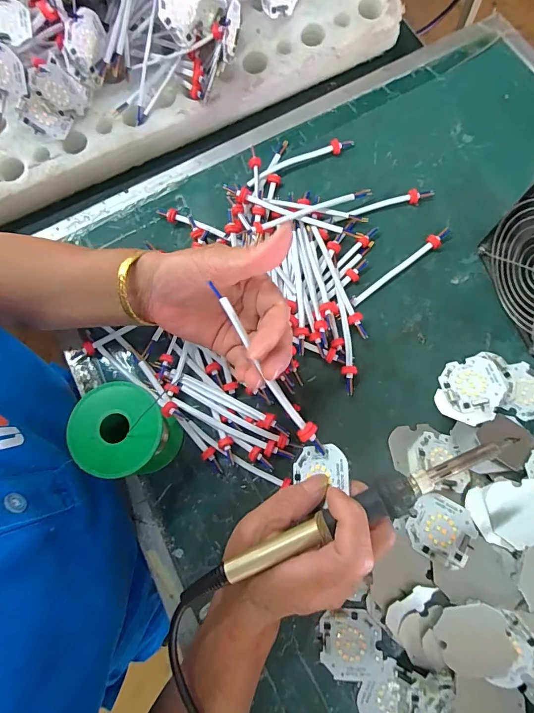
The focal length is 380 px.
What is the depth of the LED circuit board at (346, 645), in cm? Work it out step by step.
Edges: (350, 608), (350, 682)
True size ≈ 5.7 cm
Size in pixels = 682 − 608 = 74 px
Distance = focal length × true size / size in pixels = 380 × 5.7 / 74 = 29.3 cm
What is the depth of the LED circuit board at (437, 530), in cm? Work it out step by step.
Edges: (406, 518), (468, 554)
True size ≈ 5.6 cm
Size in pixels = √((468 − 406)² + (554 − 518)²) = 72 px
Distance = focal length × true size / size in pixels = 380 × 5.6 / 72 = 29.6 cm
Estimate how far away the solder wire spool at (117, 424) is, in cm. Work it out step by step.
Edges: (65, 431), (182, 431)
True size ≈ 9.5 cm
Size in pixels = 182 − 65 = 117 px
Distance = focal length × true size / size in pixels = 380 × 9.5 / 117 = 30.9 cm
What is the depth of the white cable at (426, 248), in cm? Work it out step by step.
Edges: (352, 300), (449, 230)
True size ≈ 11.4 cm
Size in pixels = √((449 − 352)² + (300 − 230)²) = 120 px
Distance = focal length × true size / size in pixels = 380 × 11.4 / 120 = 36.1 cm
